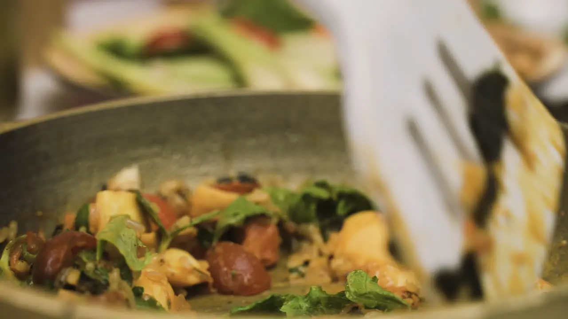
How long does the green leafy vegetable at (328, 301) measure from end to end? Tell me briefly.
=> 6.5 centimetres, roughly.
If I'm looking through this camera, how far away is the tomato piece at (60, 254)? Answer in a sentence.
=> The camera is 33.6 centimetres from the tomato piece at (60, 254).
